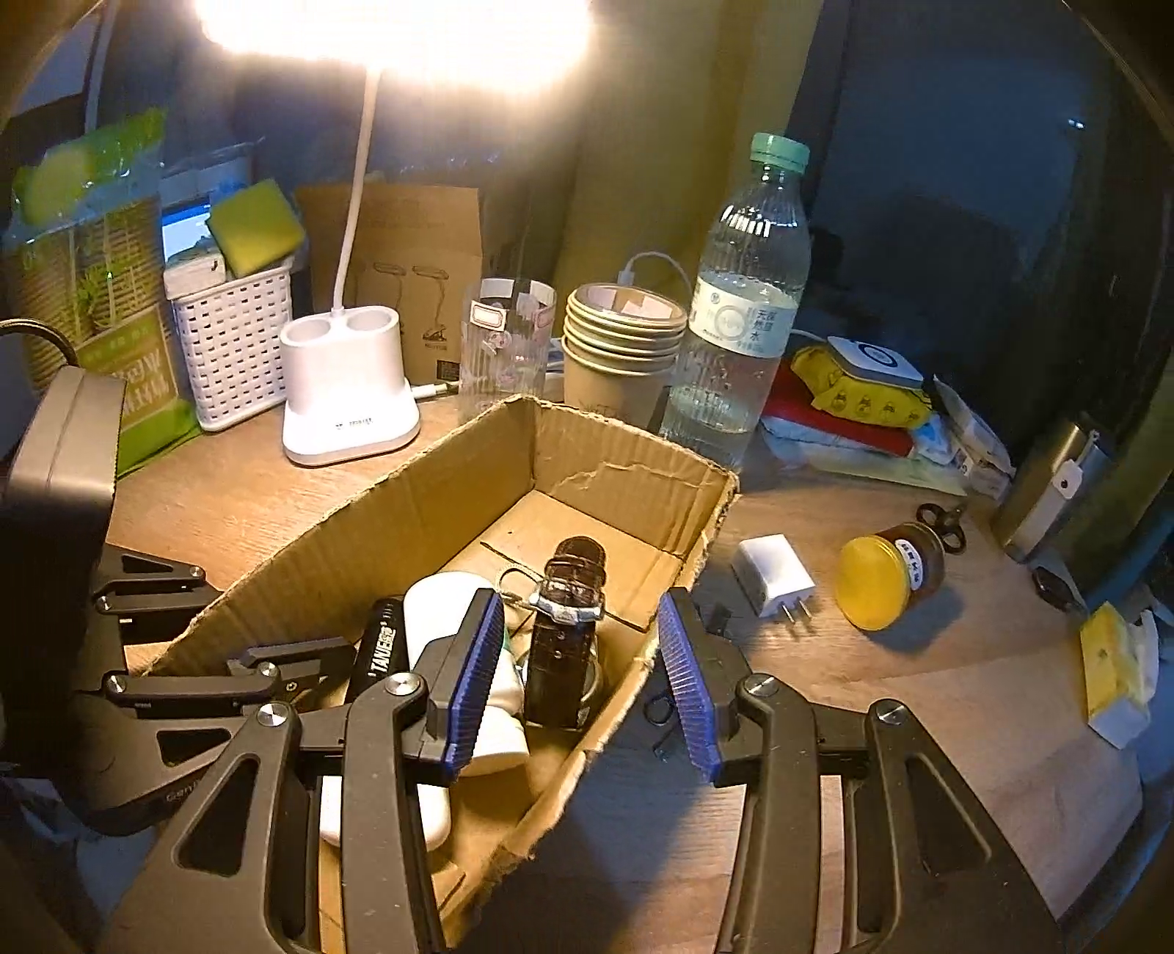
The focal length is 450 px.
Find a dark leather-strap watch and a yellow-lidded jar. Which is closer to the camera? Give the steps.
Dark leather-strap watch: at (565, 632), depth ~ 14.3 cm
Yellow-lidded jar: at (881, 580), depth ~ 20.7 cm
Depths: 14.3 < 20.7
Closer to the camera: dark leather-strap watch
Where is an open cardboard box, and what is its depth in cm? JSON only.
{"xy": [456, 470], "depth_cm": 21.7}
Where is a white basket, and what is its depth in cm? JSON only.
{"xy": [230, 345], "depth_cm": 24.8}
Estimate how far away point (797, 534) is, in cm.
28.8
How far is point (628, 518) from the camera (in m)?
0.255
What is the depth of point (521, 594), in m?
0.222
